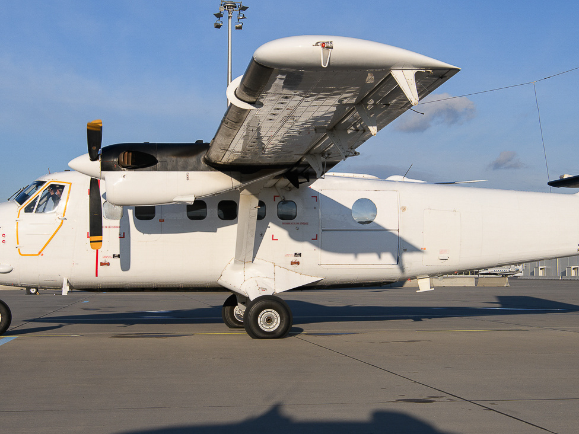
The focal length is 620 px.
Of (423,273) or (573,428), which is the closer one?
(573,428)

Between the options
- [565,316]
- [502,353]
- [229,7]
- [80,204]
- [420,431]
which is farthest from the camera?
[229,7]

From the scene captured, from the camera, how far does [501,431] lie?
4.75 m

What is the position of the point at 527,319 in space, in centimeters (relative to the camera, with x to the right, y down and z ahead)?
(578, 248, 1479)

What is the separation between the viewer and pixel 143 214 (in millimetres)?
11612

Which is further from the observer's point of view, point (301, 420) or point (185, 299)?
point (185, 299)

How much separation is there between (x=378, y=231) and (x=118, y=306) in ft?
40.0

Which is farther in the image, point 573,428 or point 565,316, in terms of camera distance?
point 565,316

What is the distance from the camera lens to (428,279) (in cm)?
1256

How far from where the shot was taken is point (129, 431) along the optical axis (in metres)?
4.97

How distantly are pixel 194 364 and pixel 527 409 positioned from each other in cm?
427

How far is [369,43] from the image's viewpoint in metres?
6.34

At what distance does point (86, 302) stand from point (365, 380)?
63.9ft

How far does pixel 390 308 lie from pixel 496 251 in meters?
7.25

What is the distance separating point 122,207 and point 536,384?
765cm

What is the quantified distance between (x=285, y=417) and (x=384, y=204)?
736cm

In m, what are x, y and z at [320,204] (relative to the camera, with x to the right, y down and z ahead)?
(0.60, -0.25, 11.96)

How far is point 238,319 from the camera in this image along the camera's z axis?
12.7 meters

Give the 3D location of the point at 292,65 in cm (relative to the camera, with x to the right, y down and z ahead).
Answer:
(4, -155, 632)

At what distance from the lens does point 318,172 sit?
34.6 feet

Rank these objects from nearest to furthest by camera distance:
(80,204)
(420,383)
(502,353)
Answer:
(420,383), (502,353), (80,204)

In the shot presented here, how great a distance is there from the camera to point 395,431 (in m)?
4.80

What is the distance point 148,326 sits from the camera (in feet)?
44.1
